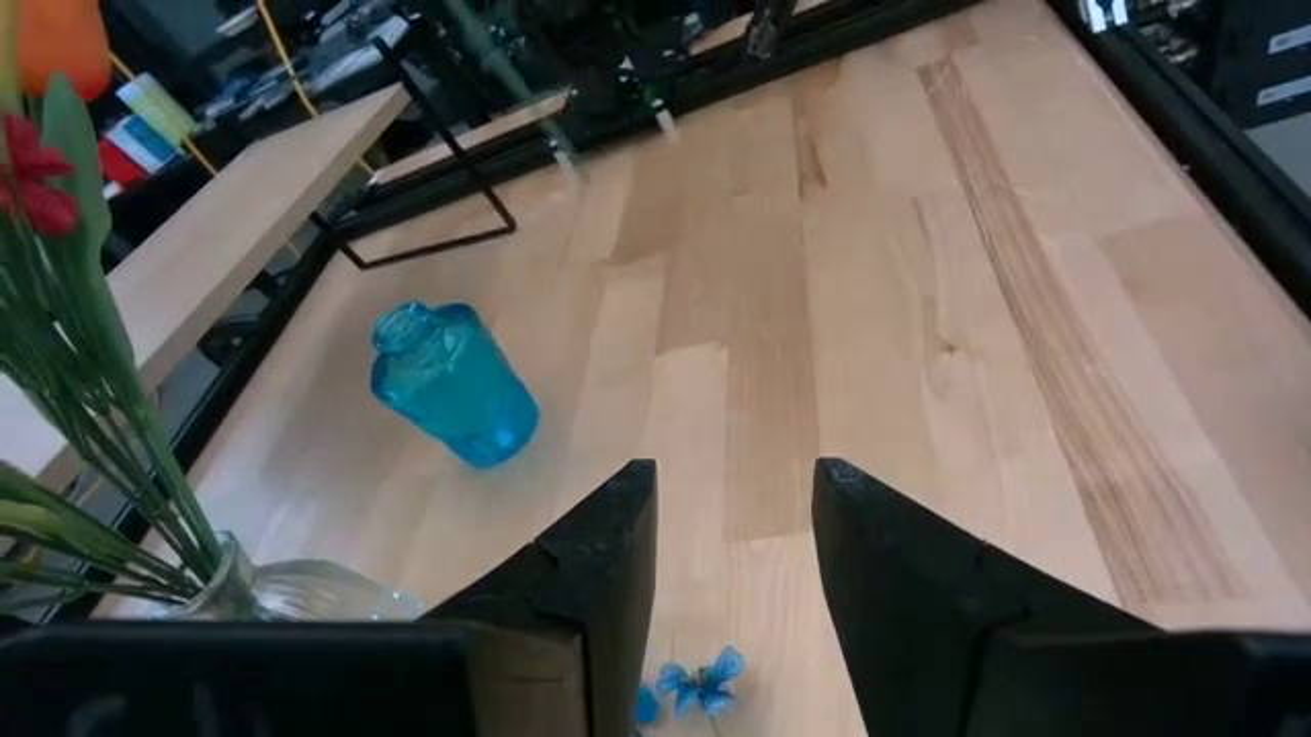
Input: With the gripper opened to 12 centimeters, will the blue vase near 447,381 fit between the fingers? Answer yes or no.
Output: Yes
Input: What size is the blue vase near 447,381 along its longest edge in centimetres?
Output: ~10.4 centimeters
